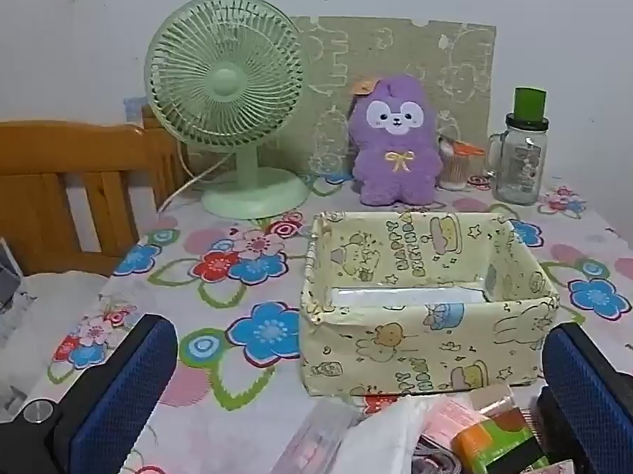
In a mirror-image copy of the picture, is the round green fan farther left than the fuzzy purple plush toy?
no
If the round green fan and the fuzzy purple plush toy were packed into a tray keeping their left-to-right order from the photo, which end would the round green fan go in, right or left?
left
